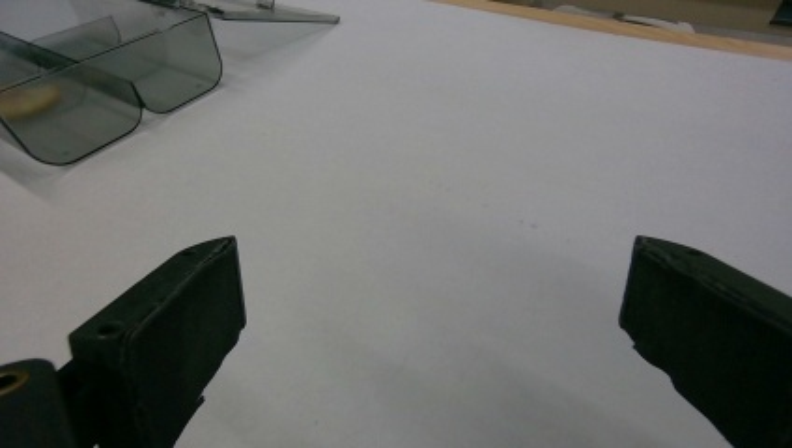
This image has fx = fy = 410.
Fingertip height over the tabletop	40 mm
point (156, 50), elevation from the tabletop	37 mm
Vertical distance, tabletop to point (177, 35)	40 mm
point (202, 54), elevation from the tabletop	25 mm
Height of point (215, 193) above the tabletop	0 mm
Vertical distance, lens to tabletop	124 mm
